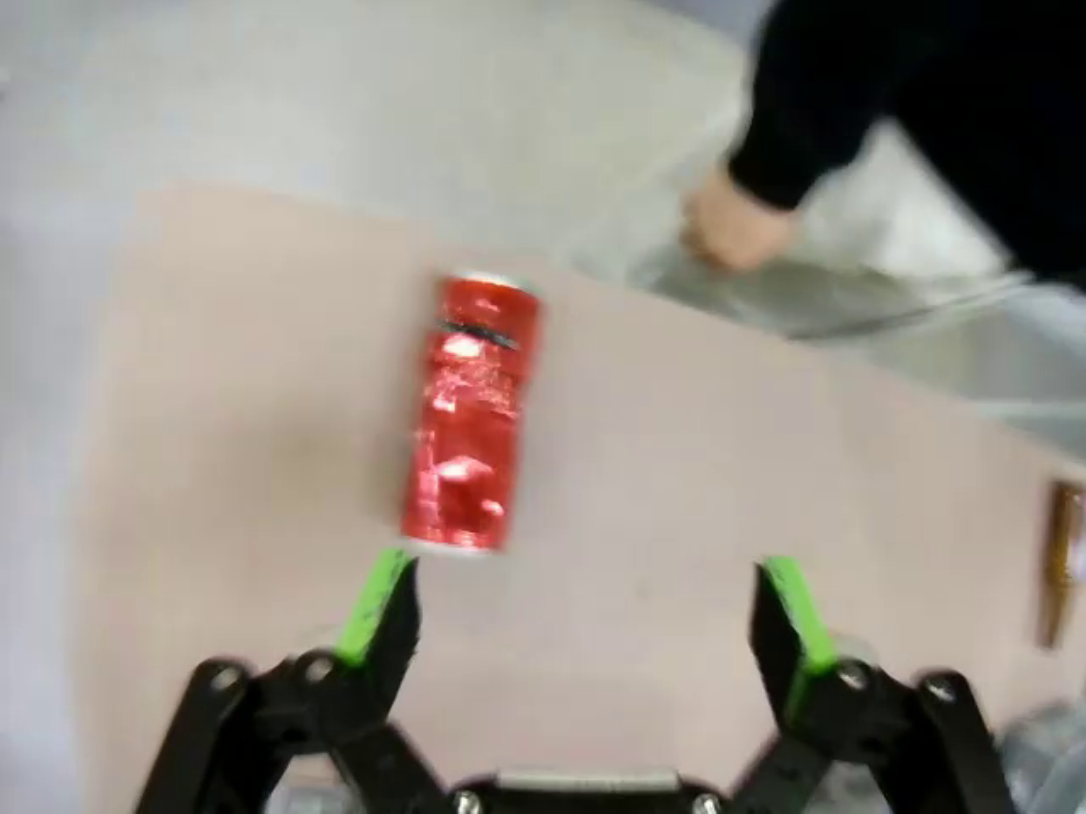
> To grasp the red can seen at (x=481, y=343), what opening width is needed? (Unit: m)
0.046 m
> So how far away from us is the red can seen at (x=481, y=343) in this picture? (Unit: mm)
284 mm
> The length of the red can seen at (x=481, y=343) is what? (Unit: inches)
5.1 in
